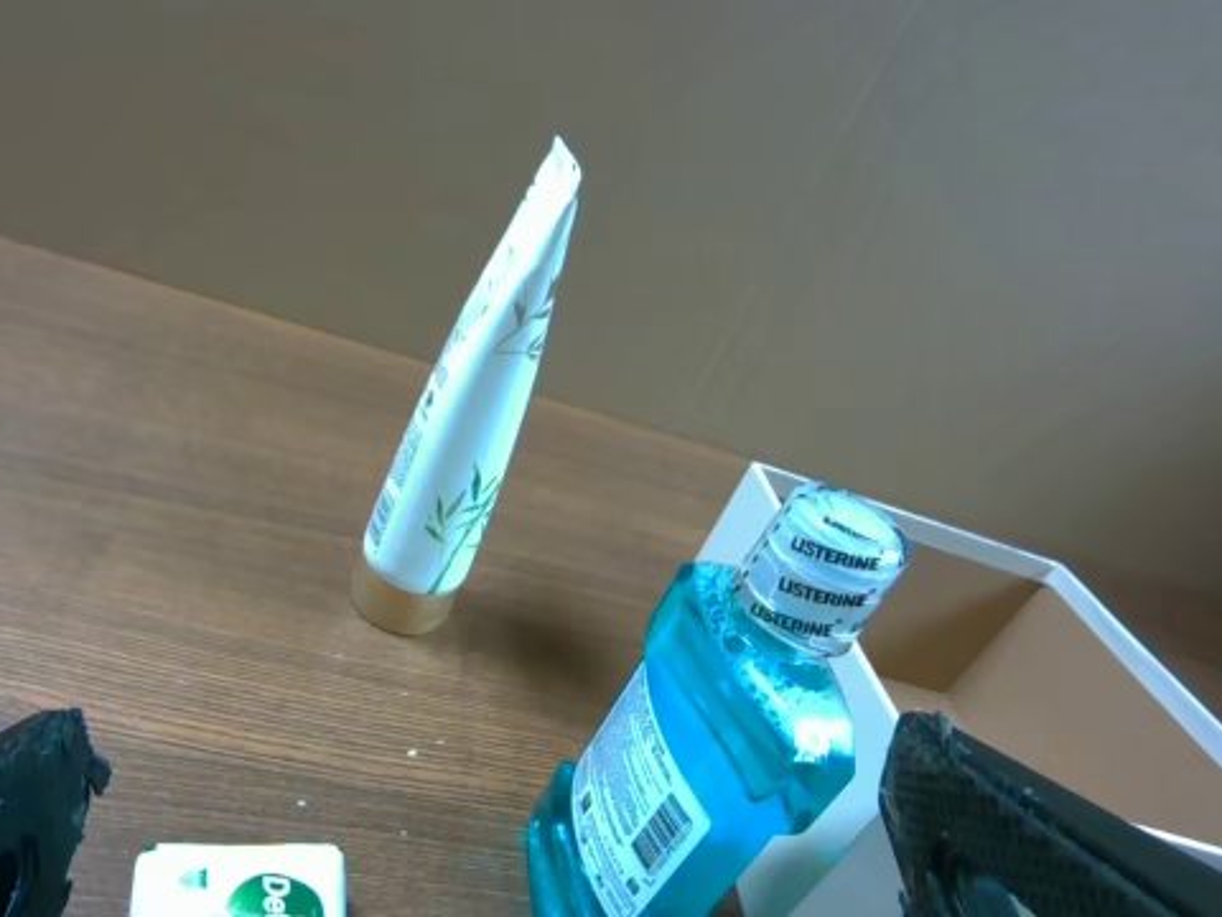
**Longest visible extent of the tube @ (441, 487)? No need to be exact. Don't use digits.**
Twenty-one centimetres.

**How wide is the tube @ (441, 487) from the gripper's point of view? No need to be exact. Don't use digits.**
Four centimetres.

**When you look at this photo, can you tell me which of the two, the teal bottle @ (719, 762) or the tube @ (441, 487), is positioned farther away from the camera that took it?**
The tube.

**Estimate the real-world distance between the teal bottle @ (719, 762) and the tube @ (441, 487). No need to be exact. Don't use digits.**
Sixteen centimetres.

